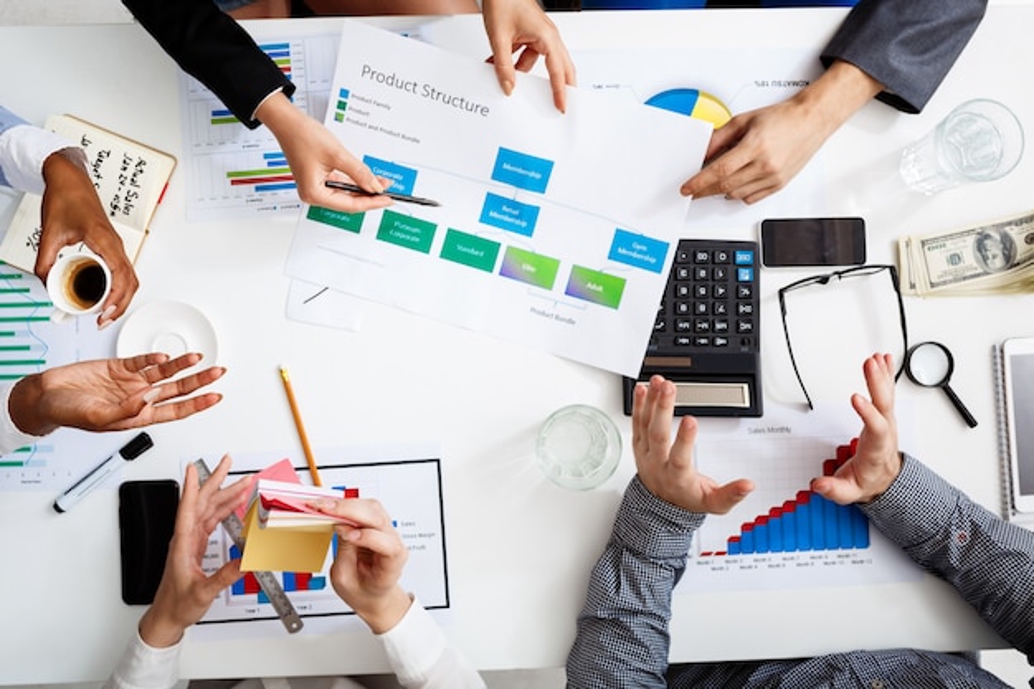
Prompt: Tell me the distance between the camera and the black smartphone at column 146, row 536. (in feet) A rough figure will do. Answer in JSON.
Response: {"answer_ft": 4}

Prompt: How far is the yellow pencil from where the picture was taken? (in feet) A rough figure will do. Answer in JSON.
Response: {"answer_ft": 4}

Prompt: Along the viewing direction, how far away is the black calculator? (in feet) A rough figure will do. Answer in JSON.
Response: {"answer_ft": 4}

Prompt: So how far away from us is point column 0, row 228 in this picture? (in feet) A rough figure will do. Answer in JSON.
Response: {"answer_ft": 4}

